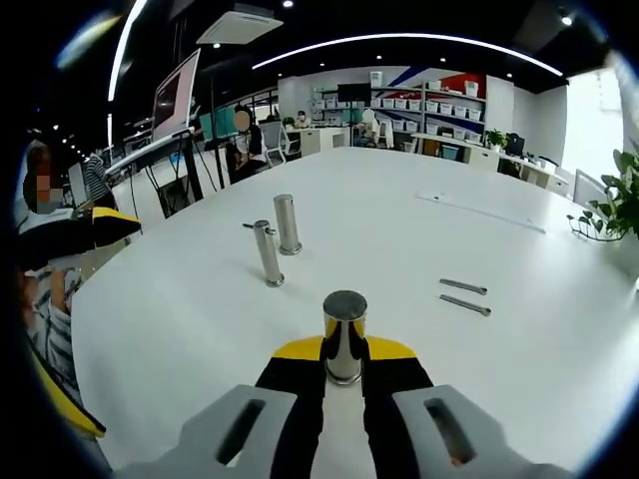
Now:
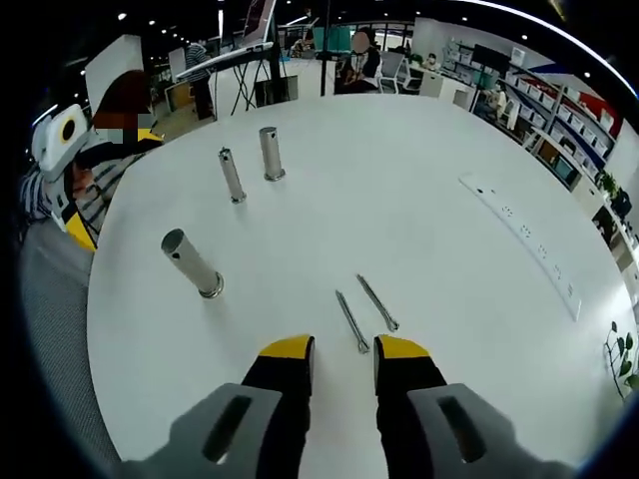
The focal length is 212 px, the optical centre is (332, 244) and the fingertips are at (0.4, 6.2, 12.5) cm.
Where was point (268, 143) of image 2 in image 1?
[285, 211]
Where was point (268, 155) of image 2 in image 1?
[285, 224]
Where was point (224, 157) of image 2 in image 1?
[264, 230]
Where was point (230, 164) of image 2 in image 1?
[269, 238]
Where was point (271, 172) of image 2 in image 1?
[289, 244]
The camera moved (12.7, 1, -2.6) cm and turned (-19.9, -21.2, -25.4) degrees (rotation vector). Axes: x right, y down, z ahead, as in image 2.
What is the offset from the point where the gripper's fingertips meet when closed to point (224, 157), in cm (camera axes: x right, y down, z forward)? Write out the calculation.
Same point in image 1: (264, 230)
Lens distortion: too large to triangulate
Depth by eye ≈ 17.1 cm
Right of the camera ≈ -10.4 cm
Down from the camera ≈ -8.3 cm
From the fingertips = (right, down, depth) - fingertips = (-10.4, -8.3, 17.1) - (0.4, 6.2, 12.5) = (-10.8, -14.5, 4.6) cm
Is that point where the fingertips would close? no
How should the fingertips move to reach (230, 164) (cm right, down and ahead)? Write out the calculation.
Same point in image 1: (269, 238)
Lens distortion: too large to triangulate
Depth by eye ≈ 17.9 cm
Right of the camera ≈ -10.0 cm
Down from the camera ≈ -7.8 cm
From the fingertips = (right, down, depth) - fingertips = (-10.0, -7.8, 17.9) - (0.4, 6.2, 12.5) = (-10.4, -14.0, 5.4) cm
Is that point where the fingertips would close? no
